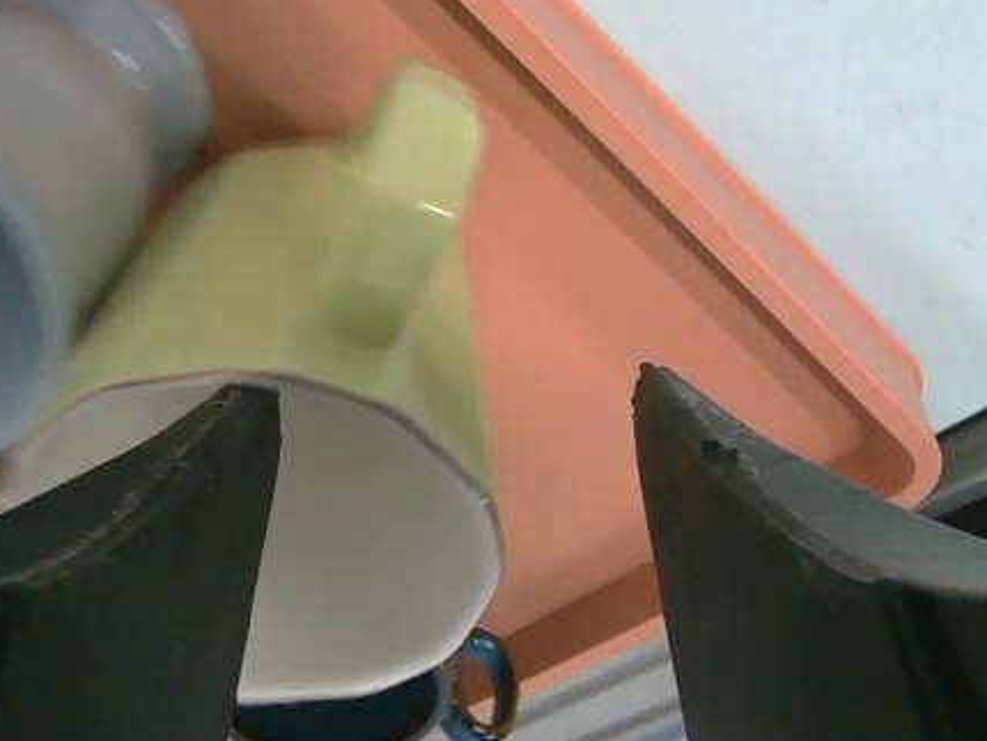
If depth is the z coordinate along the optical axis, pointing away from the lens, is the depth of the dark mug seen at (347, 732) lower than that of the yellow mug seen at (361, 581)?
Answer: no
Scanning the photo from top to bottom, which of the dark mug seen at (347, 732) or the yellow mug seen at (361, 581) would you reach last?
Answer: the dark mug
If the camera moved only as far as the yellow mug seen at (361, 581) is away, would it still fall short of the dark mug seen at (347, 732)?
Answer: yes
